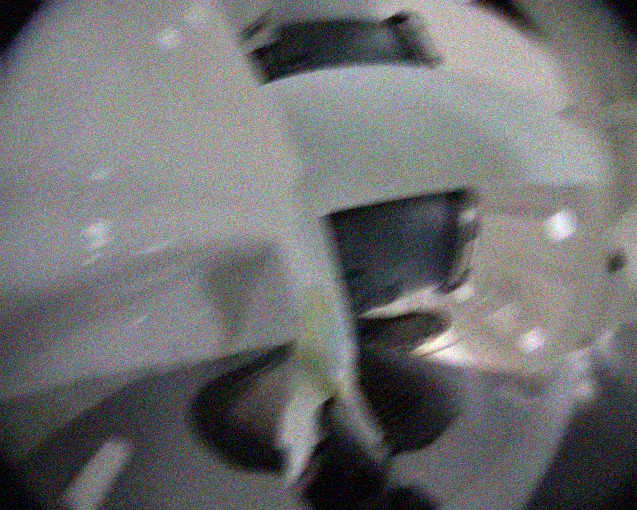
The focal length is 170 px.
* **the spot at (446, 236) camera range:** 0.533 m
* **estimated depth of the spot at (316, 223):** 0.195 m
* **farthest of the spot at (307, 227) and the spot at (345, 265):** the spot at (345, 265)
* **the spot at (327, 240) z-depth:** 0.206 m
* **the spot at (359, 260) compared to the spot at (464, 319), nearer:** the spot at (359, 260)
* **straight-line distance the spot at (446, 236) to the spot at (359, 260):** 0.341 m
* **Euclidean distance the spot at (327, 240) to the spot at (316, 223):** 0.025 m
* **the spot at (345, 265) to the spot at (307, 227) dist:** 0.396 m
